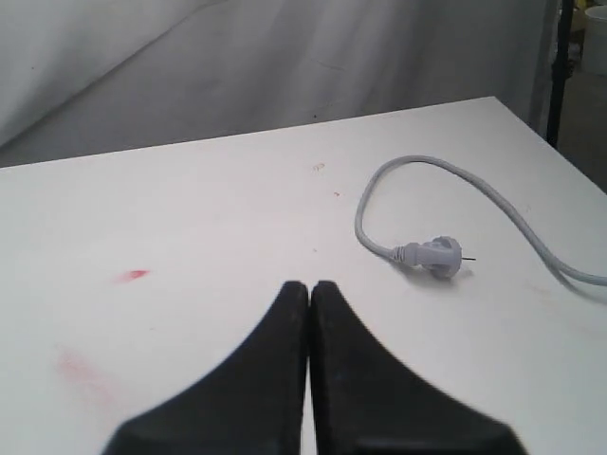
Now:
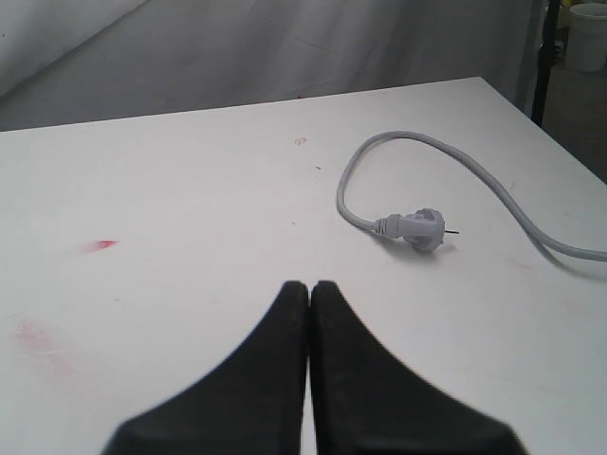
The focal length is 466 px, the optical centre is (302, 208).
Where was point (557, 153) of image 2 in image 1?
[571, 175]
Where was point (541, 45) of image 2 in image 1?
[554, 57]
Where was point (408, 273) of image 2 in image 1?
[426, 300]
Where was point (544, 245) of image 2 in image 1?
[560, 270]
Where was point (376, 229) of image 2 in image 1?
[394, 257]
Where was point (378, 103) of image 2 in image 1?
[393, 127]
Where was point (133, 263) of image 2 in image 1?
[164, 293]
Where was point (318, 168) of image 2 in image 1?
[336, 194]
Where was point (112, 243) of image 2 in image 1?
[144, 272]
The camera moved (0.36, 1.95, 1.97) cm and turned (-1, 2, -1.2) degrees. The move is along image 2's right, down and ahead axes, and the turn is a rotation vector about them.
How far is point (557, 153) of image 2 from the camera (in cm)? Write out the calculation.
In image 1: (571, 175)
Lens distortion: small
With the camera's turn undone = (571, 175) rotated by (1, -2, 1.2) degrees = (551, 173)
Disparity in y = 173 - 153 = 20 px
Pixels from centre = 173 - 208 = -35 px
Depth = (focal length · move down - pixels from centre · move ahead) / disparity = (466 · 1.95 - (-35) · 1.97) / 20 = (908.7 - (-68.95)) / 20 = 977.65 / 20 = 48.9 cm
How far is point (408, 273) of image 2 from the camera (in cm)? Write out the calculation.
In image 1: (426, 300)
Lens distortion: small
With the camera's turn undone = (426, 300) rotated by (1, -2, 1.2) degrees = (407, 293)
Disparity in y = 293 - 273 = 20 px
Pixels from centre = 293 - 208 = 85 px
Depth = (focal length · move down - pixels from centre · move ahead) / disparity = (466 · 1.95 - 85 · 1.97) / 20 = (908.7 - 167.45) / 20 = 741.25 / 20 = 37.1 cm
